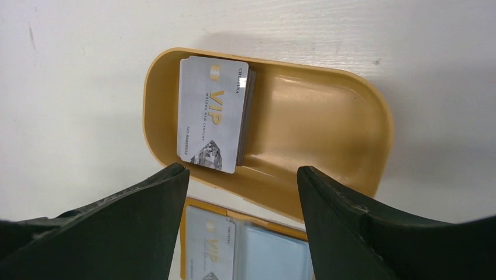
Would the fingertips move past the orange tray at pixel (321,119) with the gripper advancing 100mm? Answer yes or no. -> yes
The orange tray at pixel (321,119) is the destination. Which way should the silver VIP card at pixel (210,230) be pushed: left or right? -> right
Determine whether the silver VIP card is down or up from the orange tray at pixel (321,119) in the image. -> down
